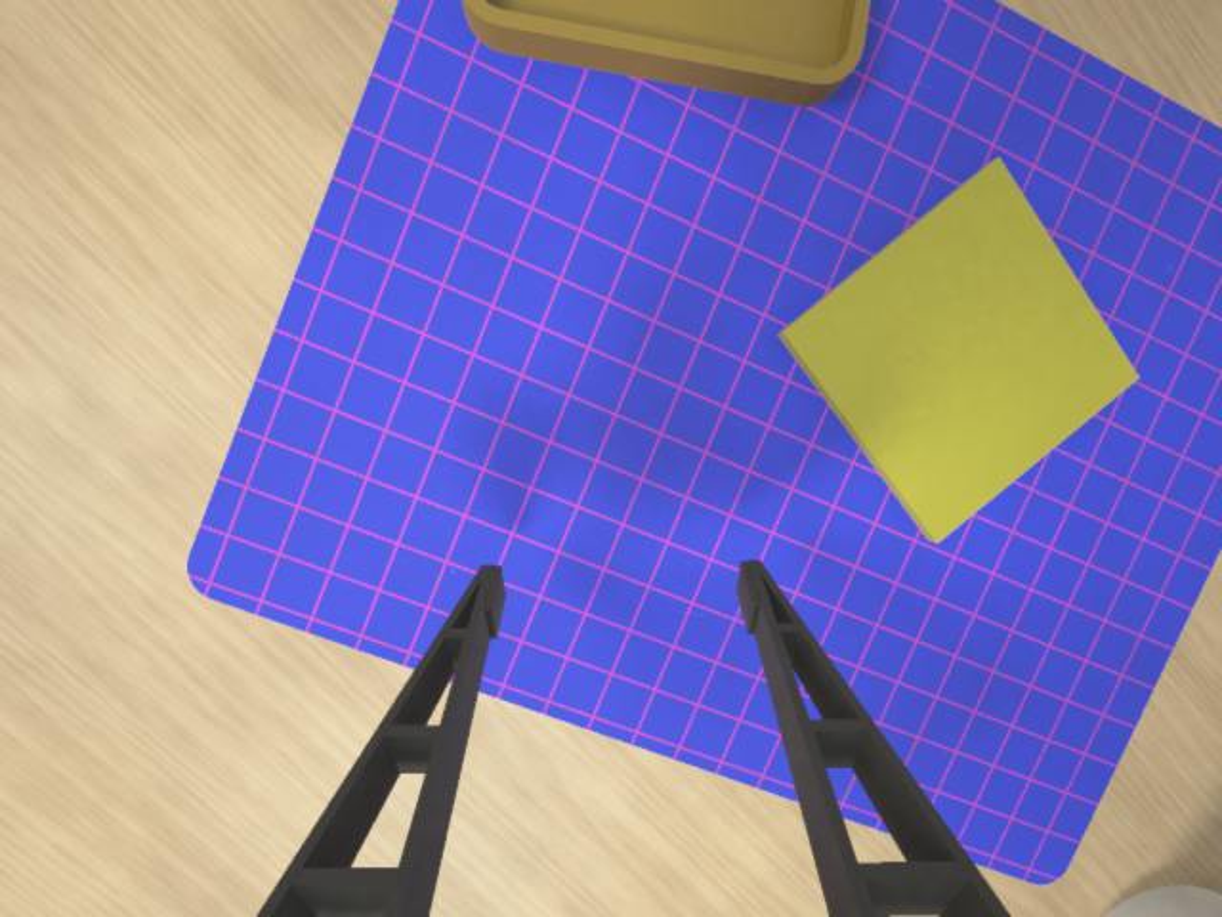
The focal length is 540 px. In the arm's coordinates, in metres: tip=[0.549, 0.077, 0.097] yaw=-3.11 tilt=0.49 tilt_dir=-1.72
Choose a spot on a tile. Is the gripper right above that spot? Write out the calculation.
Tile: pixel (961, 352)
Where the gripper would land: (612, 554)
Error right in the image ≈ 0.120 m
Error up in the image ≈ 0.066 m
Image right, in the arm's axes = (cos(yaw), sin(yaw)) = (cos(-3.11), sin(-3.11)) = (-1.000, -0.032)
Image up, in the arm's axes = (-sin(yaw), cos(yaw)) = (0.032, -1.000)
Move = error right × image right + error up × image up = 0.120 × (-1.000, -0.032) + 0.066 × (0.032, -1.000) = (-0.118, -0.070) m
Target = tip + move = (0.549, 0.077) + (-0.118, -0.070) = (0.431, 0.007) m
Distance to move = √((-0.118)² + (-0.070)²) = 0.137 m
Lined up (within 0.02 m)? 0.137 ≥ 0.02, so no
